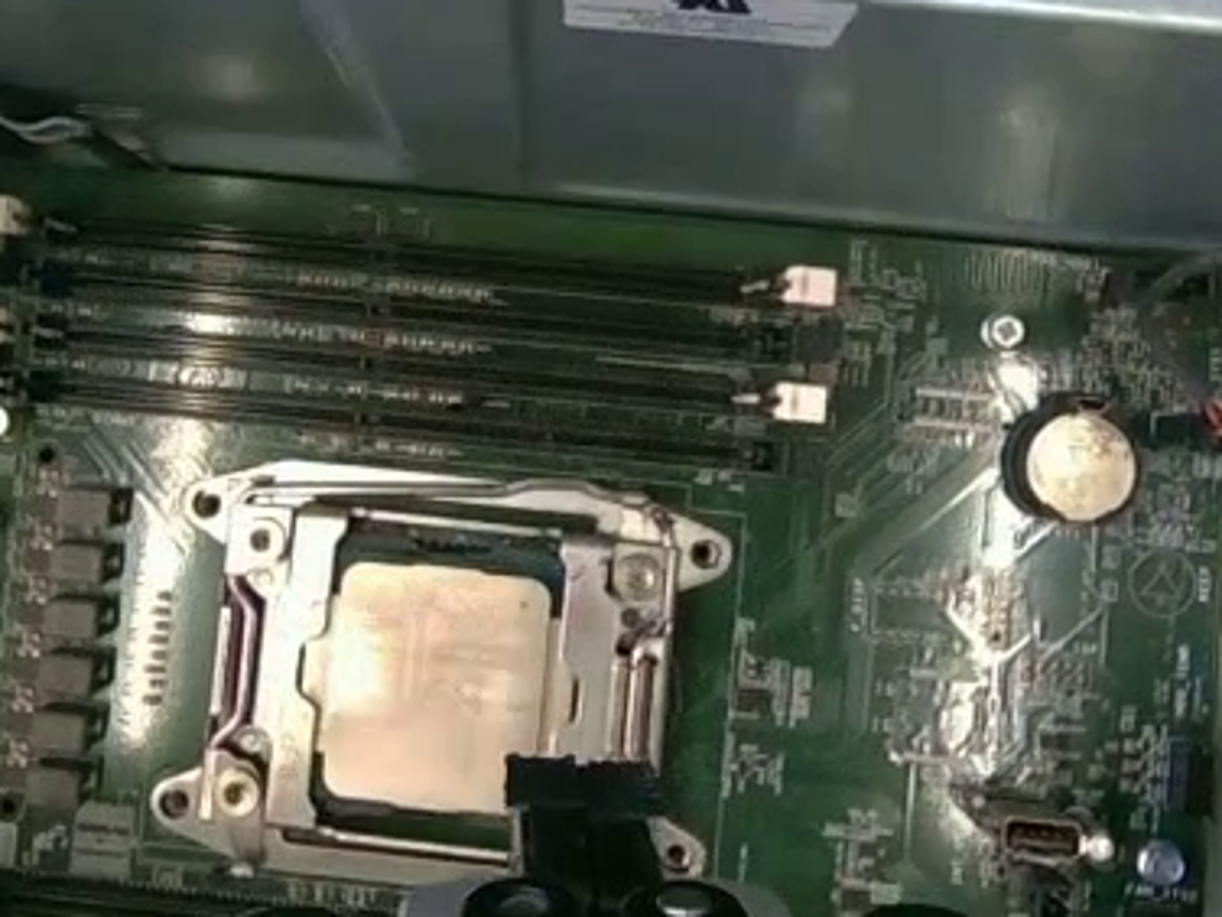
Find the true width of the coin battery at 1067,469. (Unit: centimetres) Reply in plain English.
About 2.4 centimetres.

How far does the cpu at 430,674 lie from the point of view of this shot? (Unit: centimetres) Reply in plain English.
23.5 centimetres.

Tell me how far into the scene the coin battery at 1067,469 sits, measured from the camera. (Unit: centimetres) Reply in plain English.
I'd estimate 23.6 centimetres.

